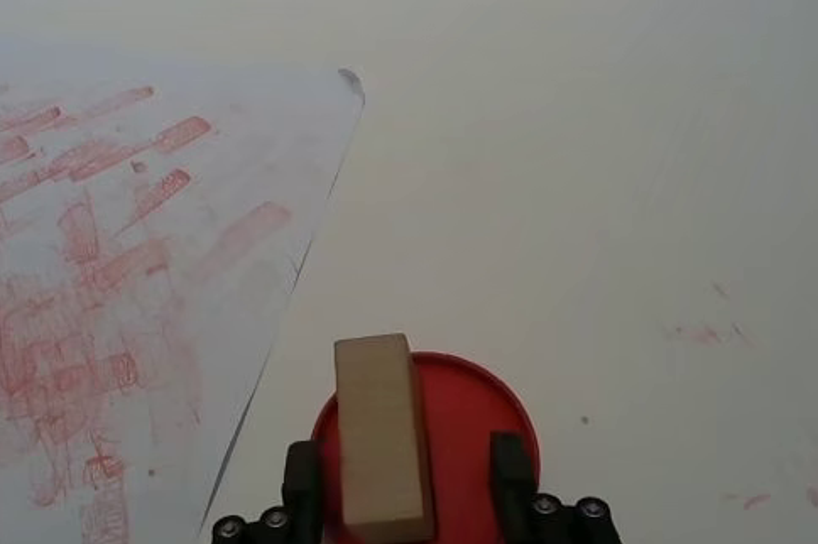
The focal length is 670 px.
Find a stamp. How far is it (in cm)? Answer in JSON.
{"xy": [384, 436], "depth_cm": 15.2}
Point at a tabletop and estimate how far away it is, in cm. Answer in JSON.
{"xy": [730, 335], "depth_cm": 20.3}
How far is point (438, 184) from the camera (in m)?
0.235
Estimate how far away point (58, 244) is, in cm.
22.9
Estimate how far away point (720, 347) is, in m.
0.201
